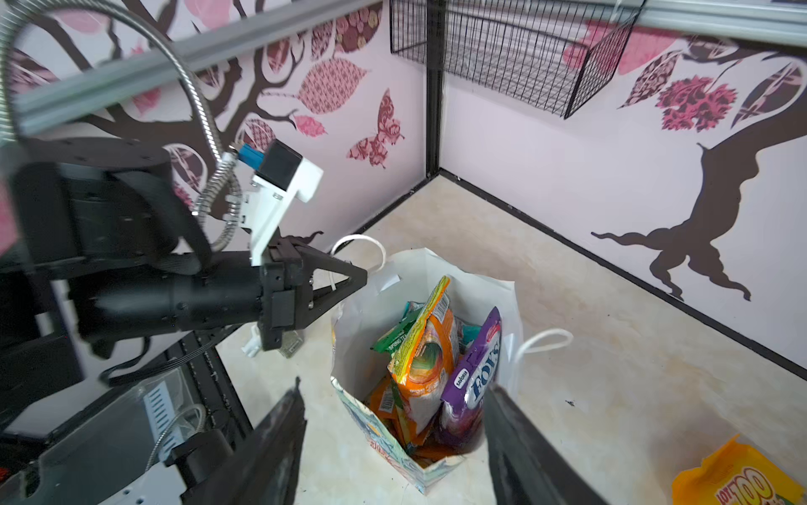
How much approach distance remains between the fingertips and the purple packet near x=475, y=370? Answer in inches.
about 6.2 in

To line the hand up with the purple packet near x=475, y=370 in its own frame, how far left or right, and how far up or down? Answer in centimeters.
right by 9.6 cm, down by 17.8 cm

